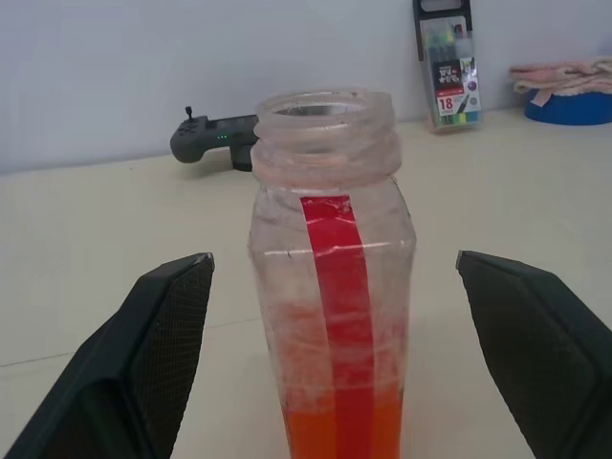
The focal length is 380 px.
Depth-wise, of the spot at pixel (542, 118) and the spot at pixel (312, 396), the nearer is the spot at pixel (312, 396).
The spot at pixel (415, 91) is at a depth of 58 cm.
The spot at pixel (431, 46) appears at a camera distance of 51 cm.
